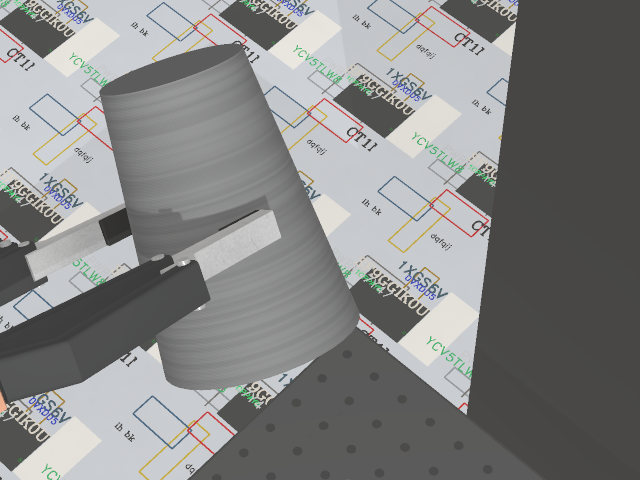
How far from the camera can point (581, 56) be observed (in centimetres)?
80.9

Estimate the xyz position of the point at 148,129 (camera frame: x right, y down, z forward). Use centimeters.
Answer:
(-6.1, -3.9, 58.9)

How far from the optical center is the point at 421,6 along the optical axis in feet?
7.203

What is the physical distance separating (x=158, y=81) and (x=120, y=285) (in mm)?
87

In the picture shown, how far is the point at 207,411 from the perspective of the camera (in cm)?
188.5

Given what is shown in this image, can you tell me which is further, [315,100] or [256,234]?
[315,100]

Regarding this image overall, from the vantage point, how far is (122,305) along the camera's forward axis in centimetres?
52.0

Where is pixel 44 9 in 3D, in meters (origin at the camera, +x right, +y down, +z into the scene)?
(-0.365, -0.305, 2.205)

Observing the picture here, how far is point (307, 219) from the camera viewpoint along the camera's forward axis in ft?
2.018

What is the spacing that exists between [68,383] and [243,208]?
11.5 centimetres

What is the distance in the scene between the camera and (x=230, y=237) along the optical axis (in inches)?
22.41

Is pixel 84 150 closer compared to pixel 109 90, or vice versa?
pixel 109 90

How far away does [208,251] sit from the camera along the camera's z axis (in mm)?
563

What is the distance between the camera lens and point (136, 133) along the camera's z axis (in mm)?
592

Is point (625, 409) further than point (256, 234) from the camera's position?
Yes

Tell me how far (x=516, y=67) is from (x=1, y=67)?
140.2cm

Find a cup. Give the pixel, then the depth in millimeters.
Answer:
(206, 180), 591 millimeters

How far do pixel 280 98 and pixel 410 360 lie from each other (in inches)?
16.10
